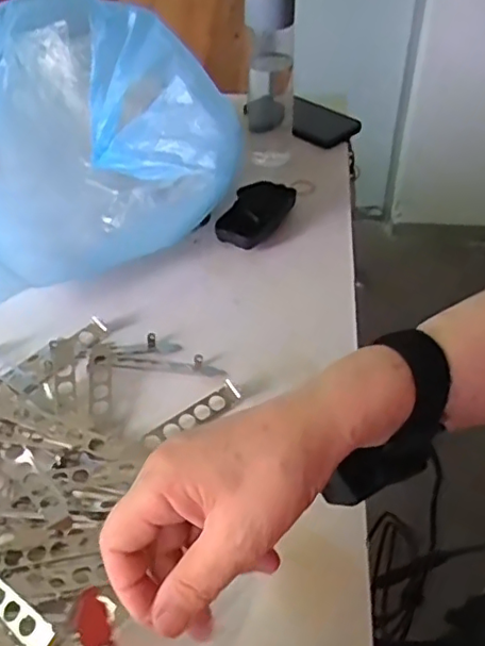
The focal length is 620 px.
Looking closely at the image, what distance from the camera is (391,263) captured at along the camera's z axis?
1668mm

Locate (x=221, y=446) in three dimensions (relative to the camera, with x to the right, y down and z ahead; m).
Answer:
(-0.010, 0.059, 0.293)

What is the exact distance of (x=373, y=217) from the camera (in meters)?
1.872

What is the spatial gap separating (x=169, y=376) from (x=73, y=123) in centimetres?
33.0

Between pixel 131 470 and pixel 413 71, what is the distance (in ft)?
4.797

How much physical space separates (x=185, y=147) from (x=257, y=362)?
0.209 metres

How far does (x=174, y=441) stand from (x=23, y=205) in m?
0.439

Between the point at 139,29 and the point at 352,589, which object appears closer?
the point at 352,589

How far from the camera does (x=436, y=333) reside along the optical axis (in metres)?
0.330

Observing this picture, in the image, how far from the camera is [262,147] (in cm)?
81.0

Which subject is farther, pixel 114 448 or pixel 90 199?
pixel 90 199

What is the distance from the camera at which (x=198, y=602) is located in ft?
0.955

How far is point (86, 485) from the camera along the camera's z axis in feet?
1.503

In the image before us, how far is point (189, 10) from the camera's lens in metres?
1.469

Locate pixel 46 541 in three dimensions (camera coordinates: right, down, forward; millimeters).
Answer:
(-136, 151, 421)

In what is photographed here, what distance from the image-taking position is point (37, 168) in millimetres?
676

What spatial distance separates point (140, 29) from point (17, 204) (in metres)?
0.212

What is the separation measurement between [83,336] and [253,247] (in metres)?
0.198

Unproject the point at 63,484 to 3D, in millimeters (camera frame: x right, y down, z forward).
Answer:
(-134, 121, 456)

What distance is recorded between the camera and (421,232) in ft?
5.714

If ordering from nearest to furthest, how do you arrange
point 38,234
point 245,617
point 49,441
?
point 245,617 < point 49,441 < point 38,234

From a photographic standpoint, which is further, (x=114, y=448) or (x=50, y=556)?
(x=114, y=448)

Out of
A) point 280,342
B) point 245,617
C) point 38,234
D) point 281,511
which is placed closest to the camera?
point 281,511
